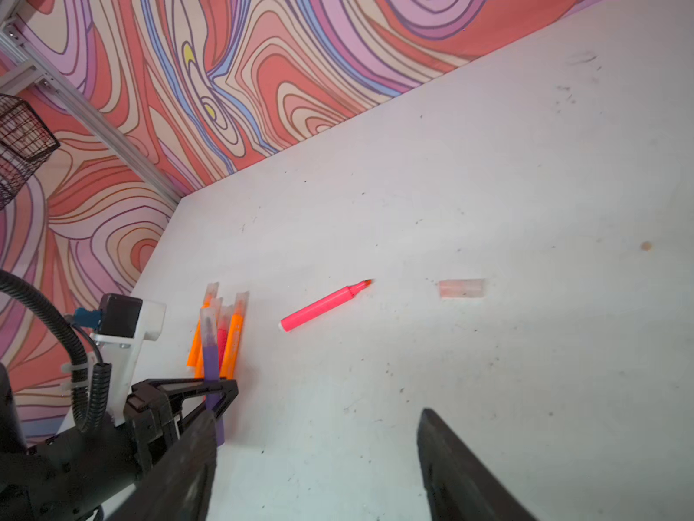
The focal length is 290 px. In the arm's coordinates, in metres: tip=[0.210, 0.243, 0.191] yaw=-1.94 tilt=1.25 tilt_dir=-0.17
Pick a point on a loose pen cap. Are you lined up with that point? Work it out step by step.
Loose pen cap: at (461, 289)
Where the gripper would land if lowered straight down: (436, 486)
Error right in the picture ≈ 0.064 m
Error up in the picture ≈ 0.135 m
Picture right, in the arm's axes = (cos(yaw), sin(yaw)) = (cos(-1.94), sin(-1.94)) = (-0.361, -0.933)
Picture up, in the arm's axes = (-sin(yaw), cos(yaw)) = (0.933, -0.361)
Move = error right × picture right + error up × picture up = 0.064 × (-0.361, -0.933) + 0.135 × (0.933, -0.361) = (0.103, -0.108) m
Target = tip + move = (0.210, 0.243) + (0.103, -0.108) = (0.313, 0.135) m
Length of the move = √(0.103² + (-0.108)²) = 0.149 m
Lined up (within 0.02 m)? 0.149 ≥ 0.02, so no
